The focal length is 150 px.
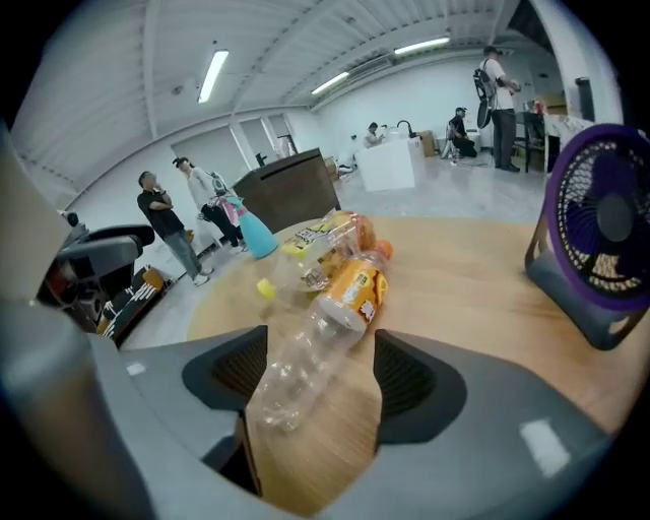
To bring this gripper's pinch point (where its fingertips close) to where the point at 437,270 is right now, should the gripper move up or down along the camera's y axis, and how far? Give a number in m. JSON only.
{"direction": "up", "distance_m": 0.031}

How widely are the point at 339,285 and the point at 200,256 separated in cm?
381.2

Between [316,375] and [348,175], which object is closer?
[316,375]

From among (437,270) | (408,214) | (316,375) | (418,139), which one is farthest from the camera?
(418,139)

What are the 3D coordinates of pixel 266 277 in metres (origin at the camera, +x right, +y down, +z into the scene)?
(-0.131, 0.053, 0.337)

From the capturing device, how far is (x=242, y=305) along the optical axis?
0.288m

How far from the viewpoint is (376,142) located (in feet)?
10.769

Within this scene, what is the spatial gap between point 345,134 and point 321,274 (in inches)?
227.53

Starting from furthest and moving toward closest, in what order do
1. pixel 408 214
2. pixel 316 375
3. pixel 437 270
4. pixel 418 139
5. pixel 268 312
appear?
pixel 418 139, pixel 408 214, pixel 268 312, pixel 437 270, pixel 316 375

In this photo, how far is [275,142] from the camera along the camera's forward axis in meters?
3.679

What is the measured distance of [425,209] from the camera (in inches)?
45.25

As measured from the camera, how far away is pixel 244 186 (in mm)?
1054

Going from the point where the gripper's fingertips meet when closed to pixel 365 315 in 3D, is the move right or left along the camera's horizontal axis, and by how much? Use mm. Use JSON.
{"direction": "right", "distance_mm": 48}

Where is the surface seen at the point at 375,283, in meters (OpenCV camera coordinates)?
(0.056, 0.031, 0.159)

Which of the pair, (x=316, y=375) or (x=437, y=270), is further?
(x=437, y=270)

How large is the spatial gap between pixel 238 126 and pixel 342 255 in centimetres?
460.4

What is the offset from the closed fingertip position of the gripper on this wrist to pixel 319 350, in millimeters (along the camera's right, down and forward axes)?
(2, 56, 51)

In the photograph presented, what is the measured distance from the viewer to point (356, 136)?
13.629 feet

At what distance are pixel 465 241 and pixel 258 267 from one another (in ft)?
1.488

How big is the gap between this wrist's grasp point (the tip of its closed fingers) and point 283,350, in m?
0.107

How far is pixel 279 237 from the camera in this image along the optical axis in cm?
51.3

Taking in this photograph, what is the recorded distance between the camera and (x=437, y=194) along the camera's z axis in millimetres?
1279

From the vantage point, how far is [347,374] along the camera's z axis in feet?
0.429

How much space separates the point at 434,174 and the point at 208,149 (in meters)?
4.411

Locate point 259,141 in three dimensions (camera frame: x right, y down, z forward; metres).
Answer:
(-1.701, -2.999, 3.343)

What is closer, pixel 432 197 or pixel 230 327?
pixel 230 327

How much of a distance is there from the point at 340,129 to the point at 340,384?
5.994 meters
